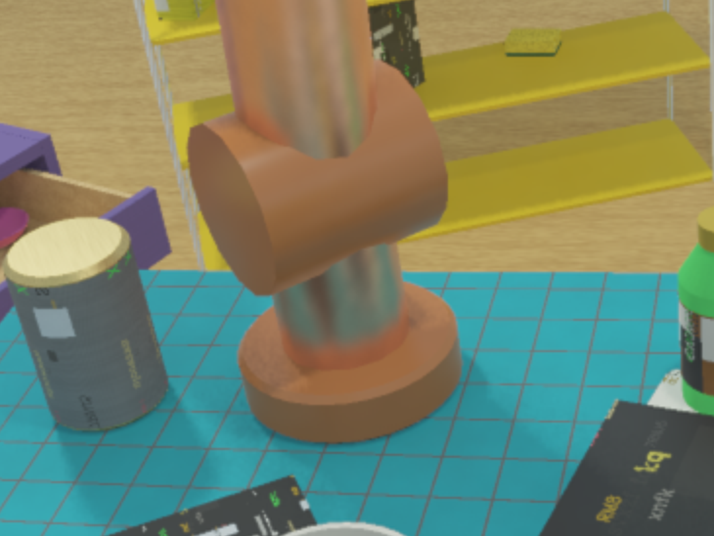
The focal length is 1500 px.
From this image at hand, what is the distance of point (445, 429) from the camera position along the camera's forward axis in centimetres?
85.7

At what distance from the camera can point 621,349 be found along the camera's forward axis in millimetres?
899

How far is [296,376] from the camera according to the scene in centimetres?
86.4

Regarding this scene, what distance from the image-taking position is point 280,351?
88.9 centimetres

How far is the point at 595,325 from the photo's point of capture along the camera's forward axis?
0.92 meters

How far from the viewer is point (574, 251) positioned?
2.40 metres

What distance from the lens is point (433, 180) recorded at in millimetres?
820
